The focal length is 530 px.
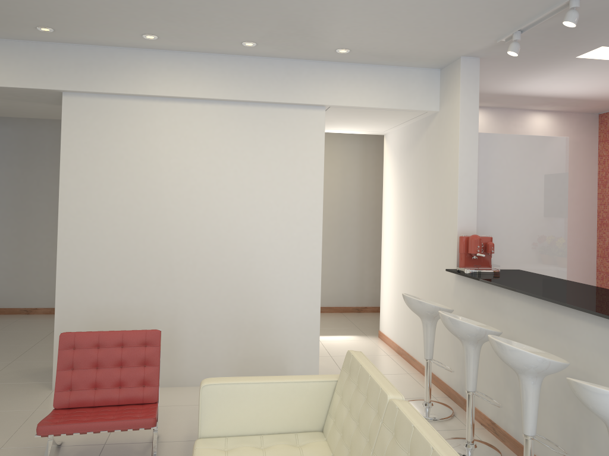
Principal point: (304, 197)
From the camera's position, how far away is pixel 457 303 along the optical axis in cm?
483

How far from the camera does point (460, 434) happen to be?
411 cm

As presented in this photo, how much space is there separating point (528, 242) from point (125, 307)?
12.9ft

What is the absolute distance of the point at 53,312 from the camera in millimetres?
8075

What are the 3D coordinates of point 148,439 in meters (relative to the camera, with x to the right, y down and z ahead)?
(-1.15, 1.80, 3.89)

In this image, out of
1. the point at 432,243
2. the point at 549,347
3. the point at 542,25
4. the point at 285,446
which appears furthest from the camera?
the point at 432,243

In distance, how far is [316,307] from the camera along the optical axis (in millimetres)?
5231

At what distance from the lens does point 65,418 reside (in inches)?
131

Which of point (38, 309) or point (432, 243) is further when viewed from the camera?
point (38, 309)

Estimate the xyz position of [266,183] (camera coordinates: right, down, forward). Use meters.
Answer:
(-0.37, -0.14, 5.17)

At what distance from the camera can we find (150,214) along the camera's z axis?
4998mm

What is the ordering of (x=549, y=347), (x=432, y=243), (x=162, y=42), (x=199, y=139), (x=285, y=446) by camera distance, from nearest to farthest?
(x=285, y=446) → (x=549, y=347) → (x=162, y=42) → (x=199, y=139) → (x=432, y=243)

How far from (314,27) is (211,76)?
128 centimetres

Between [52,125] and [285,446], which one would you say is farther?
[52,125]

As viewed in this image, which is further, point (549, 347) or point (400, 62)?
point (400, 62)

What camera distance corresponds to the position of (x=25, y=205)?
26.4 ft

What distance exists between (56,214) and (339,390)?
657cm

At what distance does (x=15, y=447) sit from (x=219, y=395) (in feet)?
6.00

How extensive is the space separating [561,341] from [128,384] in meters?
2.93

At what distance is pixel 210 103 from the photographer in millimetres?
5101

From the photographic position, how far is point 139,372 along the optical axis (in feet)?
12.3

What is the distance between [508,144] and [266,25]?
264 centimetres

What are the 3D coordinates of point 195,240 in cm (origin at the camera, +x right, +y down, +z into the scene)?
(-105, 42, 506)
